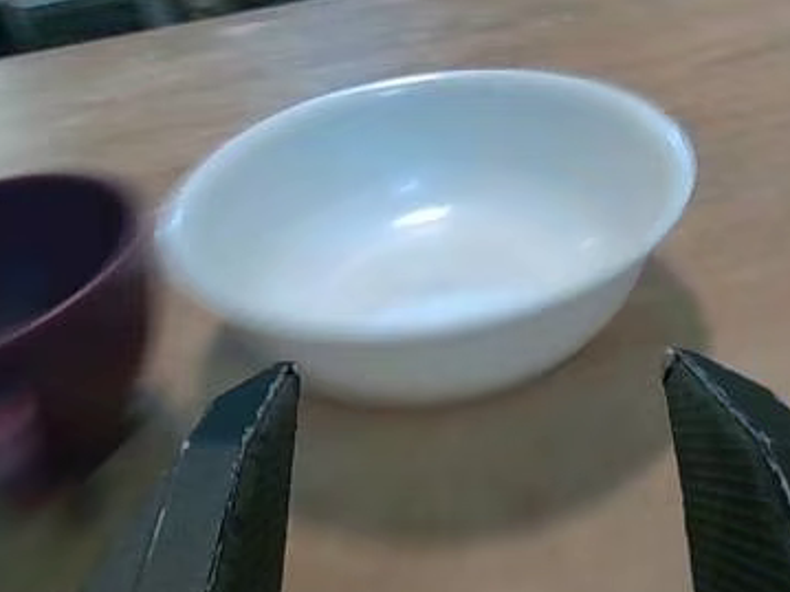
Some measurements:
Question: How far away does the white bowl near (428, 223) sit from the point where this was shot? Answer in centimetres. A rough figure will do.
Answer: Close to 32 cm.

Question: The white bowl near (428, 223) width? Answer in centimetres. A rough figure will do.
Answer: It measures about 14 cm.

